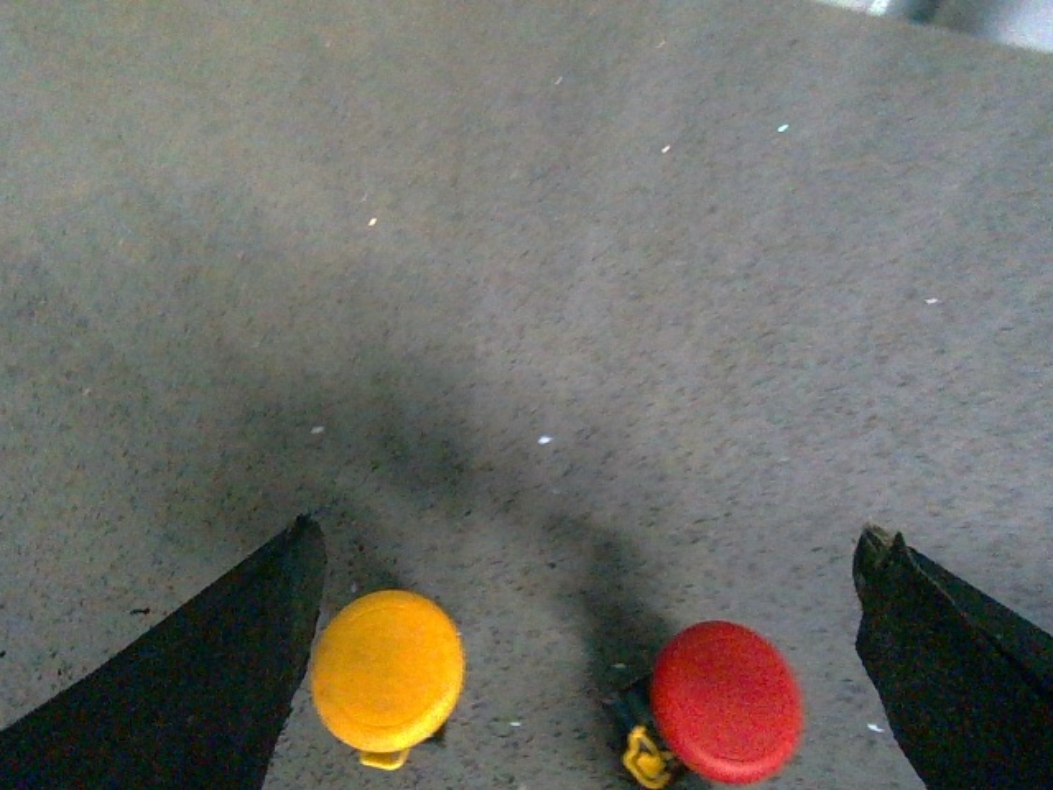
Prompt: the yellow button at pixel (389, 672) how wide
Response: 3.9 centimeters.

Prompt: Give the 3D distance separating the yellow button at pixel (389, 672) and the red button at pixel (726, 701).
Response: 8.3 centimeters.

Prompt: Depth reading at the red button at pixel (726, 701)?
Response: 16.0 centimeters.

